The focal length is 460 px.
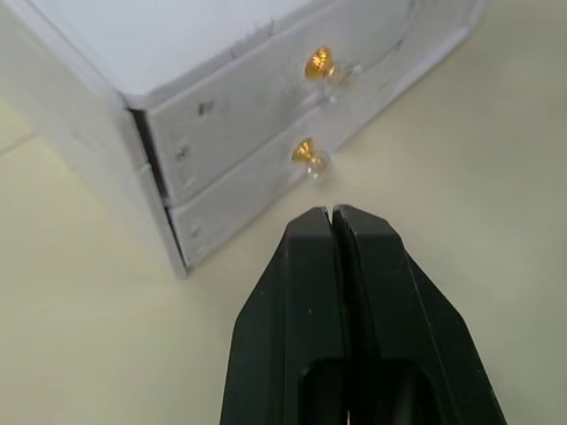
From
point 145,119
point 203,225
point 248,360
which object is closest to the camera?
point 248,360

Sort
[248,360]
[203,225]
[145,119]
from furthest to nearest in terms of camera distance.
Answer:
[203,225] → [145,119] → [248,360]

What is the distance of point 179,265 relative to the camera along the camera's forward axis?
0.223 meters

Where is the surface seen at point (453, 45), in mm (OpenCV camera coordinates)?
(128, -125, 333)

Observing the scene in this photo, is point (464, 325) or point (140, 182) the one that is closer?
point (464, 325)

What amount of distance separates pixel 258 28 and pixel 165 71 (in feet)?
0.130

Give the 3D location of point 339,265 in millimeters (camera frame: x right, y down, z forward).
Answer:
(9, 8, 72)

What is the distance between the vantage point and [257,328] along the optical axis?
66 millimetres

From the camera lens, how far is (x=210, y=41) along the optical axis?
16.0cm

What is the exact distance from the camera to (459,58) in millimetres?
346

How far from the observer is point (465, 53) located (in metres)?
0.349

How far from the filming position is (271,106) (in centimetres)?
19.1

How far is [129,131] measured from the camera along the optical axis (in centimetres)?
14.7

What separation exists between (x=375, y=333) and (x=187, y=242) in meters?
0.159

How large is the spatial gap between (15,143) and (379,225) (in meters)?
0.271

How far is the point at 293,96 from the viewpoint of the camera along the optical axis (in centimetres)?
19.9

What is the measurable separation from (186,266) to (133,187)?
66 millimetres

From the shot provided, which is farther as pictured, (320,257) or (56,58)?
(56,58)

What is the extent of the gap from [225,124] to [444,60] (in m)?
0.237

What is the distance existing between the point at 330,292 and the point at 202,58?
11.4 cm

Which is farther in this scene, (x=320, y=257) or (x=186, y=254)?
(x=186, y=254)

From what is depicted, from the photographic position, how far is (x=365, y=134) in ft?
0.967

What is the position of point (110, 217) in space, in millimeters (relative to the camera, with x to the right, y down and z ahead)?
(-95, 3, 254)
